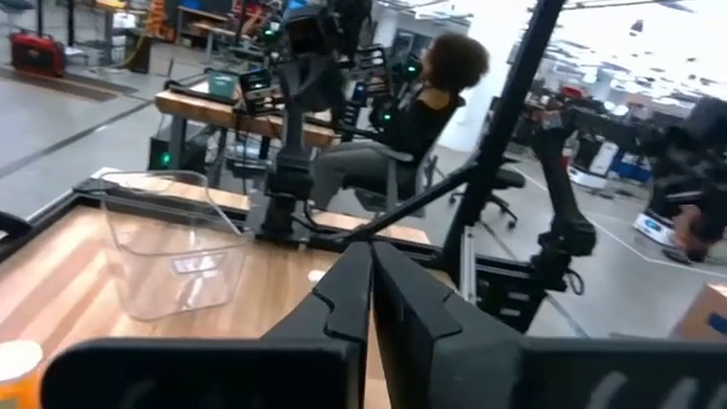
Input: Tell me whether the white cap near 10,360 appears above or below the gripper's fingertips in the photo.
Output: Below.
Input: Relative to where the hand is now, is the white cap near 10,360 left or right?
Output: Left.
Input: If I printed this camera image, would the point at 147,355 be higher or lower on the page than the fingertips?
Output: Lower.
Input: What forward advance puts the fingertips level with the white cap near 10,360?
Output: ~17.1 centimeters.
